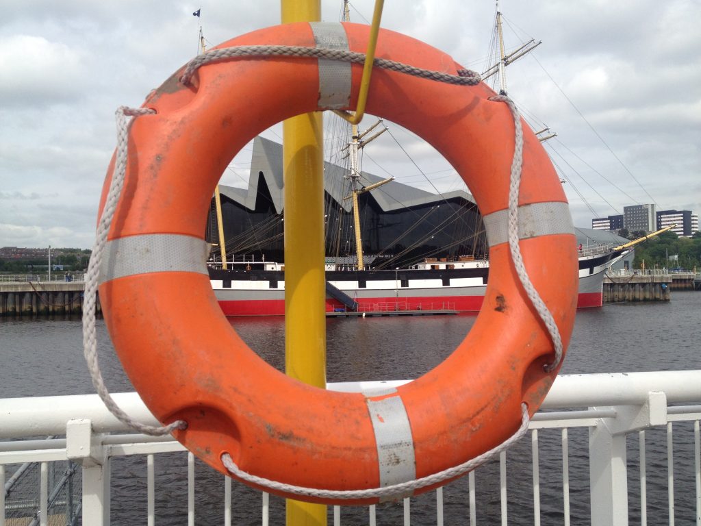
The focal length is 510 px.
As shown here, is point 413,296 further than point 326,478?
Yes

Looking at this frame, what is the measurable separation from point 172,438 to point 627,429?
154 centimetres

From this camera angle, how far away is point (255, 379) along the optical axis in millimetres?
1328

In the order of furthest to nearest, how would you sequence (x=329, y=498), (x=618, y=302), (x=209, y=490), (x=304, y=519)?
(x=618, y=302), (x=209, y=490), (x=304, y=519), (x=329, y=498)

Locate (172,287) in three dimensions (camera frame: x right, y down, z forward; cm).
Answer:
(-47, 6, 134)

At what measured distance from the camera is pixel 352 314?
2695 centimetres

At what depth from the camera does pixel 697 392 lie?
182 cm

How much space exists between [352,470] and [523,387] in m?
0.55

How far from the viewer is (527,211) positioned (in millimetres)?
1527

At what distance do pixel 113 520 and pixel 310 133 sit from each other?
5403 mm

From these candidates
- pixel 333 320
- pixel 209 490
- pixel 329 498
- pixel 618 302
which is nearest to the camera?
pixel 329 498

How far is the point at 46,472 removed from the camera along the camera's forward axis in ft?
5.24

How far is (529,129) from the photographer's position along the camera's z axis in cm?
166

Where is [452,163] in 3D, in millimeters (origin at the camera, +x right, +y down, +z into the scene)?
(339, -332, 1702)

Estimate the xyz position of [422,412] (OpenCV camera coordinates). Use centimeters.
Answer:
(19, 40, 135)

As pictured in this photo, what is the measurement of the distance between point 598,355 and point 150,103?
15039mm

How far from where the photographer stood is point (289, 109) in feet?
4.95

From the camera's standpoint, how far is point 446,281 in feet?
93.7

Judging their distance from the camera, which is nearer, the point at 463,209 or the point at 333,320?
the point at 333,320

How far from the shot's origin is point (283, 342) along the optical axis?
16859 millimetres

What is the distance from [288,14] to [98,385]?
4.21 ft

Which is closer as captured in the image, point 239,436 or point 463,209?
point 239,436

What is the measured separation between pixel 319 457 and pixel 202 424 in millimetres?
314
